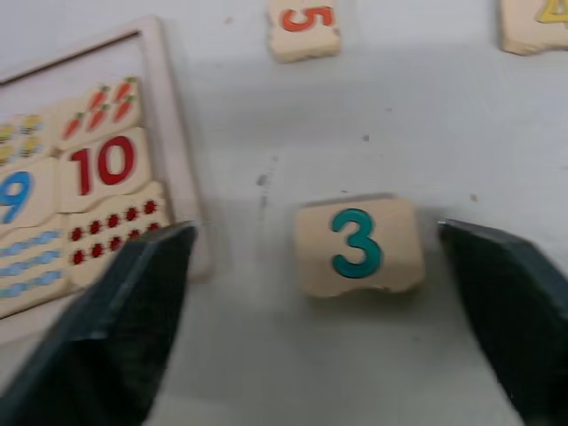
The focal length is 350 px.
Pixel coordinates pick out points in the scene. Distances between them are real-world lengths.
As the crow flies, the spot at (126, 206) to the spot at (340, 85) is 8.9 centimeters.
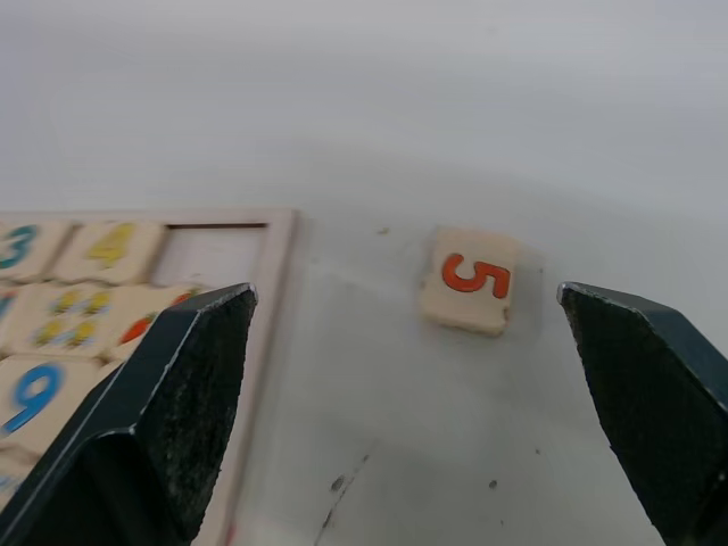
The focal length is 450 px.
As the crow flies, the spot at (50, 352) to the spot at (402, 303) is 11.8 centimeters.
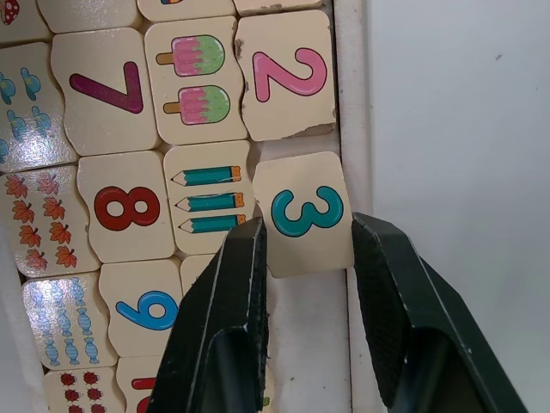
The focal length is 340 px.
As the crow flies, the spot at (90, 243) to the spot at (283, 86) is 8.1 centimeters.
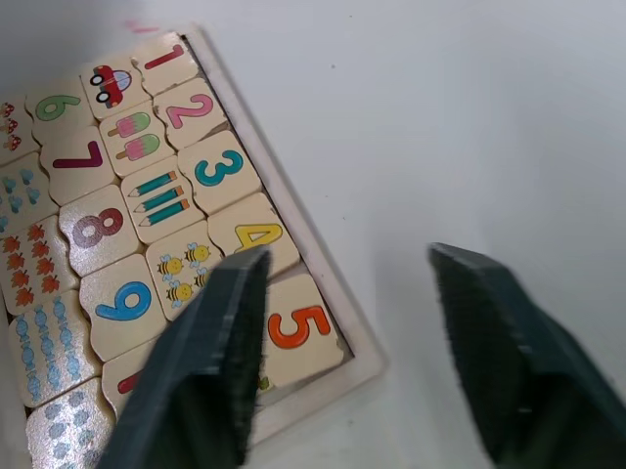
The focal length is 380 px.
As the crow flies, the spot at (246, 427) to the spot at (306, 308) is 7.2 centimeters.
